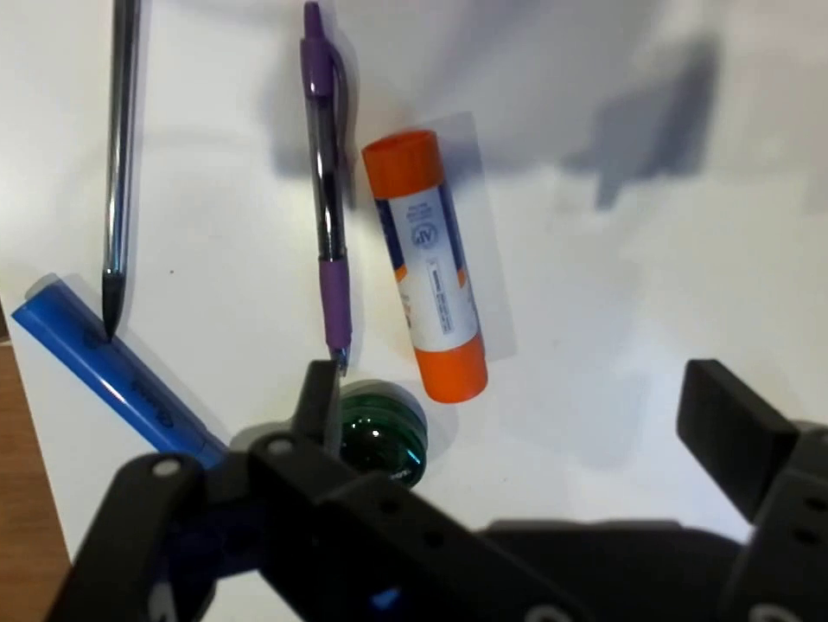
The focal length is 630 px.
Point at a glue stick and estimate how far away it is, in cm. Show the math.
Pixel: (433, 267)
Endpoints: (394, 276), (464, 259)
Size in pixels = √((464 - 394)² + (276 - 259)²) = 72 px
Real size ≈ 2.7 cm
Distance = focal length × real size / size in pixels = 630 × 2.7 / 72 = 23.6 cm
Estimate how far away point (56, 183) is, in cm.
25.0
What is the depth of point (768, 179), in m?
0.256
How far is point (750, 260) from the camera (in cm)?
27.0
